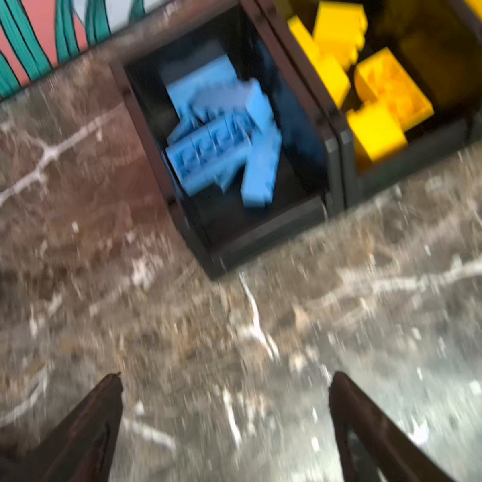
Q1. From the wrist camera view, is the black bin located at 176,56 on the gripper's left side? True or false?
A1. True

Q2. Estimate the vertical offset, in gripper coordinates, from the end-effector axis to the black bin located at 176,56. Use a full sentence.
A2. The up/down offset of the black bin located at 176,56 from the tool axis, in the end effector's frame, is 10.9 cm up.

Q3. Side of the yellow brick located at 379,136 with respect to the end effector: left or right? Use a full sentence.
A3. To grasp the yellow brick located at 379,136, the jaws have to slide right.

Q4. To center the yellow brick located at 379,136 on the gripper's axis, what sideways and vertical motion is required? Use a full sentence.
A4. The alignment correction needed for the yellow brick located at 379,136 in the gripper frame is 13.0 cm right and 5.5 cm up.

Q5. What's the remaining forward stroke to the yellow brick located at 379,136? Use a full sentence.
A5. The fingertips would come level with the yellow brick located at 379,136 after a forward move of 16.6 cm.

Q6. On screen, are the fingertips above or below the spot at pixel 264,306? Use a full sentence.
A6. The fingertips appear below the spot at pixel 264,306 in the photo.

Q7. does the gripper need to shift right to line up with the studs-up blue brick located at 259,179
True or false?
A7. True

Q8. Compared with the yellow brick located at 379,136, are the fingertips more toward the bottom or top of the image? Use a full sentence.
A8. The fingertips are closer to the bottom edge than the yellow brick located at 379,136.

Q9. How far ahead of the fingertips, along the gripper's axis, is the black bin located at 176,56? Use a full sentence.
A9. The remaining forward travel before the fingers are even with the black bin located at 176,56 is 20.2 cm.

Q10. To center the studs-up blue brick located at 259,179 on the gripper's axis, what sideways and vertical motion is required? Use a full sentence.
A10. The alignment correction needed for the studs-up blue brick located at 259,179 in the gripper's own frame is 3.3 cm right and 2.3 cm up.

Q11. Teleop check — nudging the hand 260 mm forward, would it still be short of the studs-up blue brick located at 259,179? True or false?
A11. False

